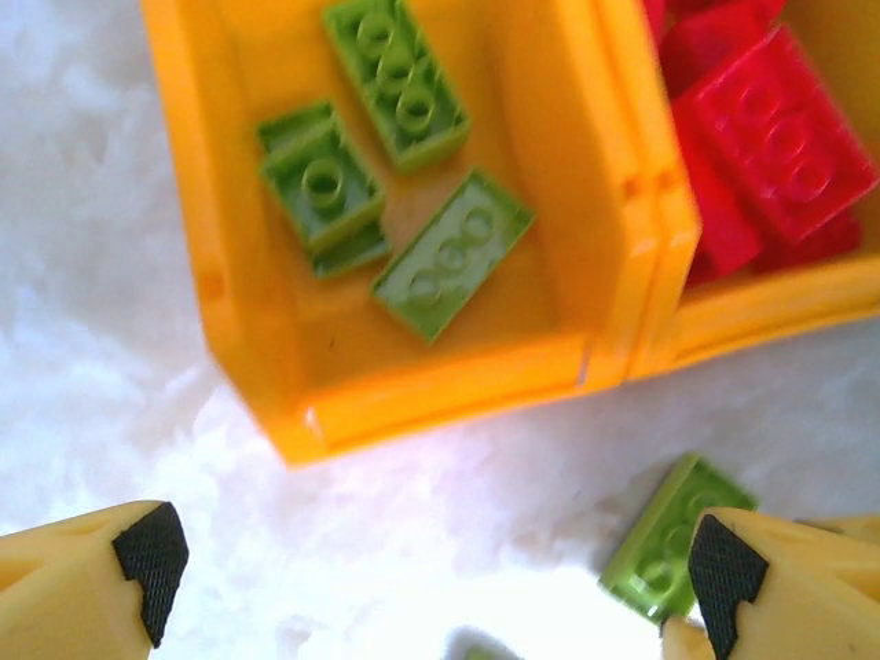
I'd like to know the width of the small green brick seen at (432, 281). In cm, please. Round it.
The small green brick seen at (432, 281) is approximately 3cm in width.
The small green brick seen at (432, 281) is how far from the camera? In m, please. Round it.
The small green brick seen at (432, 281) has a depth from the camera of 0.20m.
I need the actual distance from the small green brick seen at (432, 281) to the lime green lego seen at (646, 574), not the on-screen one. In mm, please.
The actual distance between the small green brick seen at (432, 281) and the lime green lego seen at (646, 574) is close to 139mm.
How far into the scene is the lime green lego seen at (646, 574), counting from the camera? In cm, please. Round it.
In this image, the depth of the lime green lego seen at (646, 574) is roughly 21cm.
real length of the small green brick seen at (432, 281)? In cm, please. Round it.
Physically, the small green brick seen at (432, 281) is about 6cm in length.
